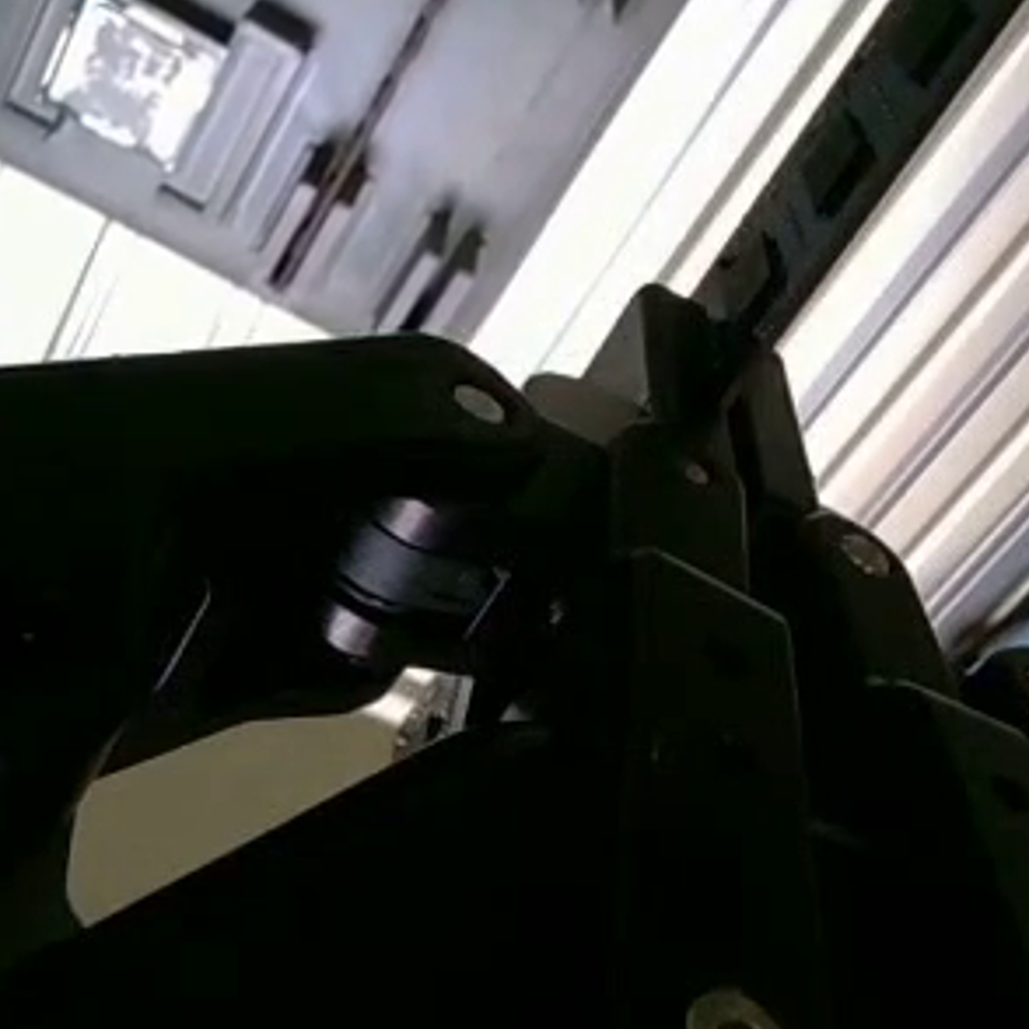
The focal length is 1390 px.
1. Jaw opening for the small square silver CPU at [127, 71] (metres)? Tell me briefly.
The small square silver CPU at [127, 71] has a width of 0.038 meters.
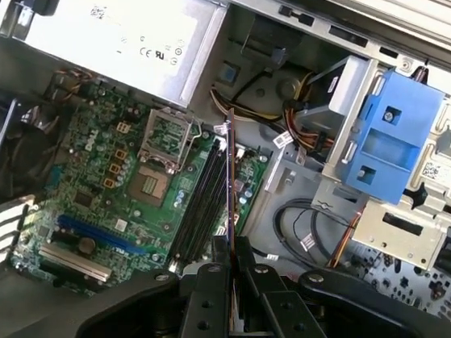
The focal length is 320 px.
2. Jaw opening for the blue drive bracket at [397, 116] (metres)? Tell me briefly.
The blue drive bracket at [397, 116] has a width of 0.044 meters.
